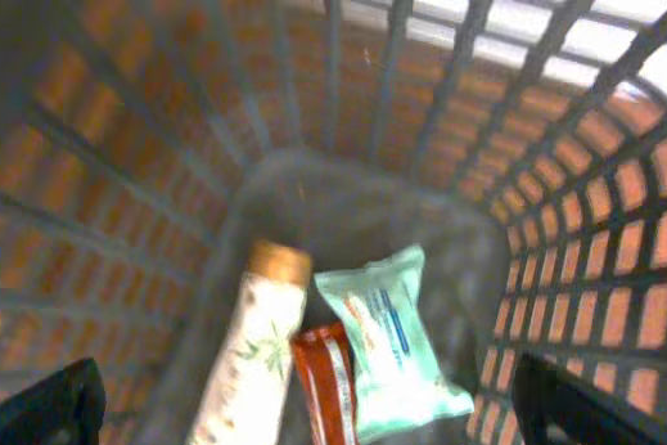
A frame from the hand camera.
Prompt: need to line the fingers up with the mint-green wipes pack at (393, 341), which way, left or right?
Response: right

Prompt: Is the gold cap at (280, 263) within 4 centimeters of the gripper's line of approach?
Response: no

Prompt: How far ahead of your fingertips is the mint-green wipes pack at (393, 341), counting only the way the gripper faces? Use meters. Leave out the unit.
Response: 0.162

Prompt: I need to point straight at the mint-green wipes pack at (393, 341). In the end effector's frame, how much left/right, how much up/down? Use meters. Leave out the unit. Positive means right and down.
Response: (0.060, 0.127)

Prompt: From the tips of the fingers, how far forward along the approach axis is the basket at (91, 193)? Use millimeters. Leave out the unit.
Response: 121

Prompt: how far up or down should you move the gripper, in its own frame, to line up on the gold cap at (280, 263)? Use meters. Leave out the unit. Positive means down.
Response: 0.084

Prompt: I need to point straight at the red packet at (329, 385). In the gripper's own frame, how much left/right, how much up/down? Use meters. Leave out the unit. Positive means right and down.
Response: (0.014, 0.157)

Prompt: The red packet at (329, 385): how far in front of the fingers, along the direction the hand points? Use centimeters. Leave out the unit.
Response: 15.1

